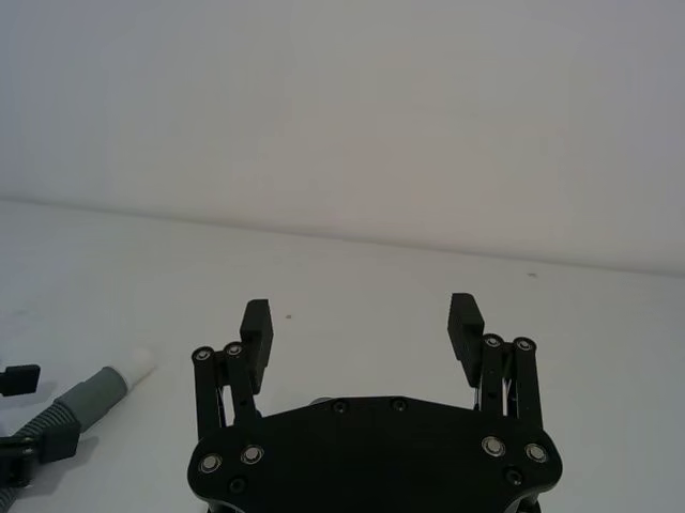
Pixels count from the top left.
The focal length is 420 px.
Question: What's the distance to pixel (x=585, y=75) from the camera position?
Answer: 35.2 cm

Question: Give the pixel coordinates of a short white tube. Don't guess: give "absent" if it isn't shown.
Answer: (x=136, y=362)

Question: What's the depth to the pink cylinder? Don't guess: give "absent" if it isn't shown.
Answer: absent

